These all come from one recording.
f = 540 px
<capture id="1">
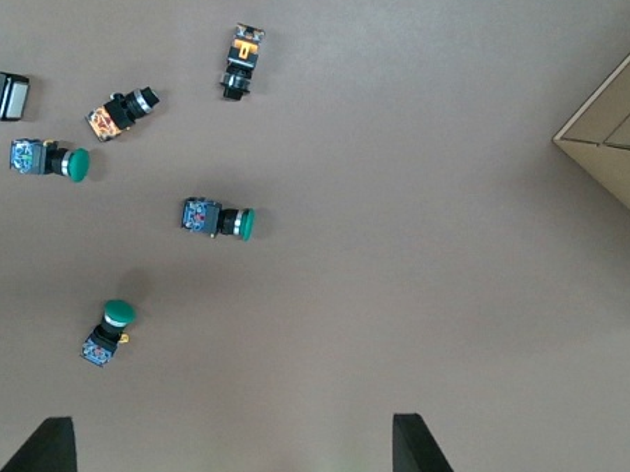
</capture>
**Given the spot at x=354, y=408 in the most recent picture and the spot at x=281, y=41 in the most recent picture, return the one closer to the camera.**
spot at x=281, y=41 in the most recent picture

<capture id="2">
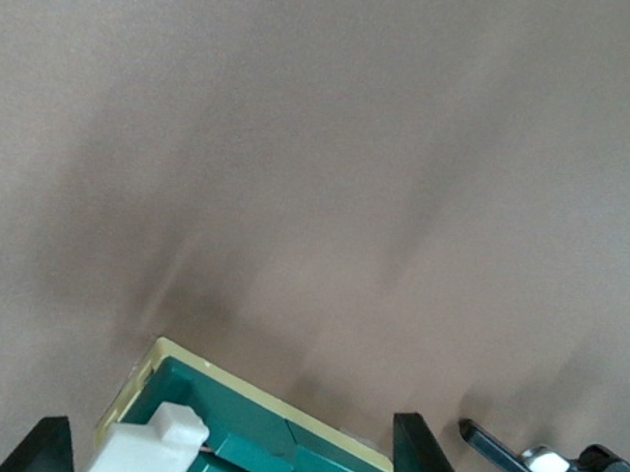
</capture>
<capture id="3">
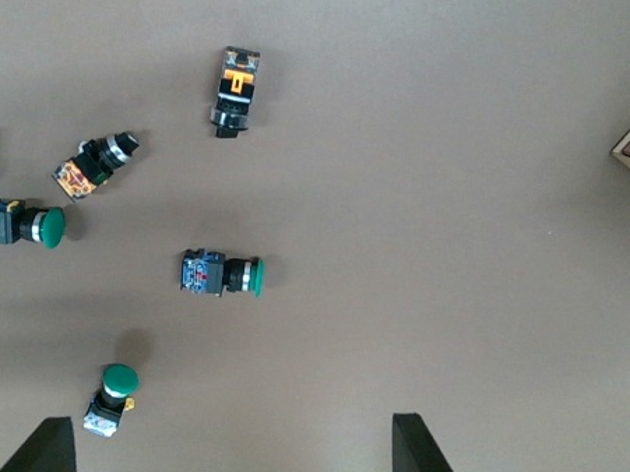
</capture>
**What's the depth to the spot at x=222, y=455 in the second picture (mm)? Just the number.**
159

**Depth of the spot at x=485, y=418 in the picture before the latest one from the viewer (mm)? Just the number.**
259

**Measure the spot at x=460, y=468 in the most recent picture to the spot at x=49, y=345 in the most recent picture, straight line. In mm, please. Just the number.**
499

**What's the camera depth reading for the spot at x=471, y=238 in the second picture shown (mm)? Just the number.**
231

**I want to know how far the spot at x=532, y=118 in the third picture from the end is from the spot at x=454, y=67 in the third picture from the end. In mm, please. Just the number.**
107

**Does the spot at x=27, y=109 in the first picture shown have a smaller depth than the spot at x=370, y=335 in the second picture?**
No.

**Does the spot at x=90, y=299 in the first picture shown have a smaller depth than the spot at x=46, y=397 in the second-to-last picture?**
No.

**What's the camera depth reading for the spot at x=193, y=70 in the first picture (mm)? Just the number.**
584

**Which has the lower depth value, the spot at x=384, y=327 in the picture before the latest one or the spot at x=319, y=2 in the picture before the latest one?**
spot at x=319, y=2 in the picture before the latest one

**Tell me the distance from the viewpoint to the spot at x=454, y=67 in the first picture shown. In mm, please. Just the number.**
604

